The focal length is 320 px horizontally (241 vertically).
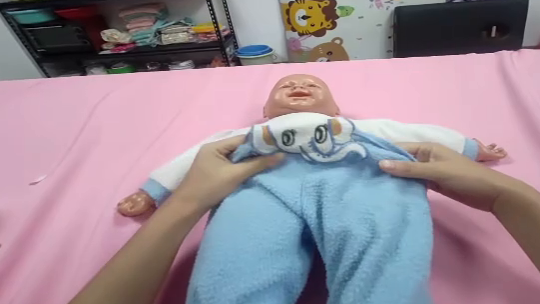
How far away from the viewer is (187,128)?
22.85 inches

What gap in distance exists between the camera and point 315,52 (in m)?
2.16

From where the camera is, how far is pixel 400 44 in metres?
2.17

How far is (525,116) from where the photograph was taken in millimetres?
474

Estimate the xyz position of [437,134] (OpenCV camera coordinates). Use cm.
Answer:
(21.5, -3.1, 40.2)

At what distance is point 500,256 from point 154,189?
368 millimetres

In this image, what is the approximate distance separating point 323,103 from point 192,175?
8.39 inches

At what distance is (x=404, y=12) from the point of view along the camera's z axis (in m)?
1.94

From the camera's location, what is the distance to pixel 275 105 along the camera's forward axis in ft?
1.44

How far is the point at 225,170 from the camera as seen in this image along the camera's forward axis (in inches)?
12.74

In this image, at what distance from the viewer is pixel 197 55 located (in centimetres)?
216.1

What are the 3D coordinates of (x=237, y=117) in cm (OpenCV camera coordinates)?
(-5.9, -8.5, 58.2)

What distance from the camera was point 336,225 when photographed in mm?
268

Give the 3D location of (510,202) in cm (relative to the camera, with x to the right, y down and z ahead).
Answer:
(19.4, 5.2, 26.5)

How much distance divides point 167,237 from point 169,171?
13.5 centimetres
